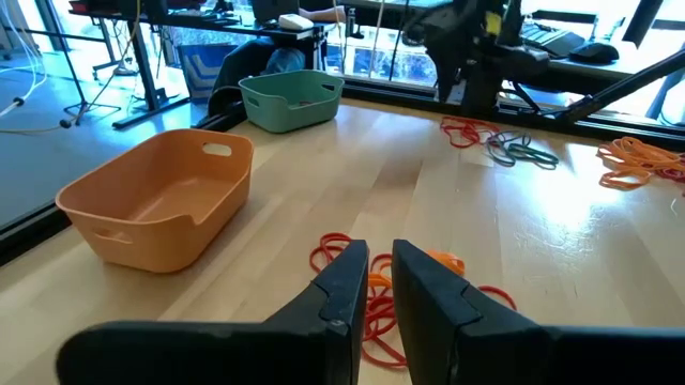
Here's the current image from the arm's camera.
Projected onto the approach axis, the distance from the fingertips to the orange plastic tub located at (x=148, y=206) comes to 21.2 centimetres.
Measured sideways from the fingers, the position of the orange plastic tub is 20.1 centimetres to the left.
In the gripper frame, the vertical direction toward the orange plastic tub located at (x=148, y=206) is down.
